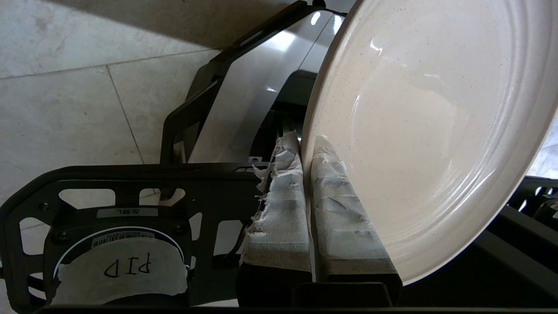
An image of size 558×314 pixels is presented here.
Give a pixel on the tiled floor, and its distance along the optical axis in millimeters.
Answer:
(65,87), 549 millimeters

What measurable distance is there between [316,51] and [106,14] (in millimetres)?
396

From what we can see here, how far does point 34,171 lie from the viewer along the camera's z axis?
1.994ft

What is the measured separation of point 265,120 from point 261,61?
0.105m

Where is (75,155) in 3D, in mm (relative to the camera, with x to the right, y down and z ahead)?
(-450, -14, 622)

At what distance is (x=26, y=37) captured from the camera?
491mm

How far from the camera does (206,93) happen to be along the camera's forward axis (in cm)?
43.2

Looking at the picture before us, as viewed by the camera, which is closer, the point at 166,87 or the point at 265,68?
the point at 265,68

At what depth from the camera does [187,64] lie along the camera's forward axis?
2.003 ft

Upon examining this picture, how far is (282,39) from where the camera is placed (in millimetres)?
408

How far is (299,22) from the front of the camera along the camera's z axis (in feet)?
1.318

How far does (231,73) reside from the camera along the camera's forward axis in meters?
0.420

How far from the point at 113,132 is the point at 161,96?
13.4 centimetres

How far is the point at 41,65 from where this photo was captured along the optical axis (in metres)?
0.518

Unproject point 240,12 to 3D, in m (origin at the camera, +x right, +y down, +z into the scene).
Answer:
(-0.081, -0.315, 0.596)

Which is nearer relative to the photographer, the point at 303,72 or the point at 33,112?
the point at 303,72

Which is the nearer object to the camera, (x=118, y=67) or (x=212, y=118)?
(x=212, y=118)

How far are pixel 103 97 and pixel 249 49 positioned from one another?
0.365m
